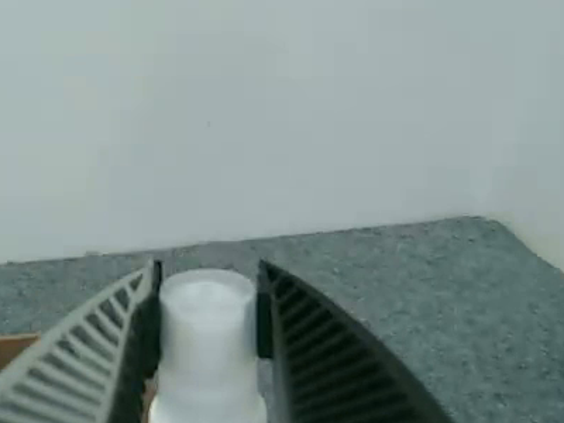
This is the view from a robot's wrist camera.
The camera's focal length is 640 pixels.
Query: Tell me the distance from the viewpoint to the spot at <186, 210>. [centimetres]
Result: The spot at <186, 210> appears at a camera distance of 60.8 cm.
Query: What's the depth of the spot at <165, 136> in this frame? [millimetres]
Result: Measured from the camera, the spot at <165, 136> is 555 mm away.
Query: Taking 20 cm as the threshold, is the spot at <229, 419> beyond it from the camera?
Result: No
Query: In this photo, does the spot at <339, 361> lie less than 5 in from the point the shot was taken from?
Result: Yes
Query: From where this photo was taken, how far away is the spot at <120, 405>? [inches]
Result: The camera sees the spot at <120, 405> at a depth of 3.7 in.
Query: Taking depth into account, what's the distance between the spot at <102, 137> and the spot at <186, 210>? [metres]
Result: The straight-line distance between the spot at <102, 137> and the spot at <186, 210> is 0.121 m.
